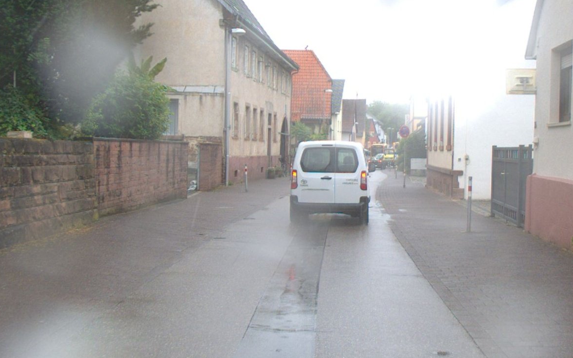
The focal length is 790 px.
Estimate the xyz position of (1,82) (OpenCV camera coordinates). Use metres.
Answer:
(-4.55, -1.49, 12.94)

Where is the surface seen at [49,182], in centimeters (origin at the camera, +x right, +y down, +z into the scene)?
(-373, 5, 1274)

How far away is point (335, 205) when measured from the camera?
16999 mm

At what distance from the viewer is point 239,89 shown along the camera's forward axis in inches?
1440

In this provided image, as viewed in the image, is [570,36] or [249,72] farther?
[249,72]

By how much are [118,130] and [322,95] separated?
4833 centimetres

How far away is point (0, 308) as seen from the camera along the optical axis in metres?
7.26

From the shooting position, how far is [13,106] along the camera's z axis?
42.2 ft

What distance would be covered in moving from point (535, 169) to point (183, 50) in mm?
21243

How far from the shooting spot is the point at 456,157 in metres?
27.1

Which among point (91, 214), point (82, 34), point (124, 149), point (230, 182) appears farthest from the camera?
point (230, 182)

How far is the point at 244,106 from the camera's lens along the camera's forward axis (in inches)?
1482

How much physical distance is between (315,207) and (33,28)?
22.7ft

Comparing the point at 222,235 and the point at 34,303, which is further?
the point at 222,235

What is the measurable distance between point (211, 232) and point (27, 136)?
13.0 feet

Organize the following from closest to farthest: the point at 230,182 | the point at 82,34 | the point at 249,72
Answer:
the point at 82,34 → the point at 230,182 → the point at 249,72

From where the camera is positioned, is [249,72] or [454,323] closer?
[454,323]

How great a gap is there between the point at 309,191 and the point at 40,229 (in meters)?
6.52

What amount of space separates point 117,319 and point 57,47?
6.80 metres

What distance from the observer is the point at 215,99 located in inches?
1325

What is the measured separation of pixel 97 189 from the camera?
1510cm

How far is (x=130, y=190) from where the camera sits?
1759cm

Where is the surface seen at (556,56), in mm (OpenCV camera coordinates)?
(4942, -2148, 14220)
